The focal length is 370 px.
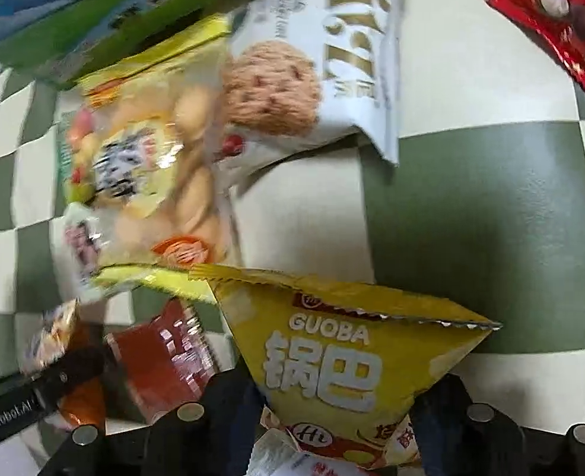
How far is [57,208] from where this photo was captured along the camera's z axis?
0.218 m

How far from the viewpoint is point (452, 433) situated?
6.7cm

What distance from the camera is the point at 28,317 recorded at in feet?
0.768

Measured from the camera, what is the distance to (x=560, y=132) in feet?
0.356

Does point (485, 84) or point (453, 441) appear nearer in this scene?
point (453, 441)

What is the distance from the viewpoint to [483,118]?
11.9 cm

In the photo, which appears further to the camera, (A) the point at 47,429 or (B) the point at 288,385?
(A) the point at 47,429

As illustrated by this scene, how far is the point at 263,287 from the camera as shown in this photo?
3.85 inches

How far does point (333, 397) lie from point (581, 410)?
4.07 inches

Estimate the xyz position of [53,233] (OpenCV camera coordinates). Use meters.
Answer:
(-0.167, -0.004, 0.217)

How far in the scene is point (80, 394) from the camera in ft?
0.558

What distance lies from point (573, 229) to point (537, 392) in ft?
0.205

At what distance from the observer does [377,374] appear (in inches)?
3.34

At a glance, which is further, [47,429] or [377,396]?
[47,429]

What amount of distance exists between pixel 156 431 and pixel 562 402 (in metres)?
0.136

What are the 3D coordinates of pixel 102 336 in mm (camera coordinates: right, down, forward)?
(-118, 59, 201)
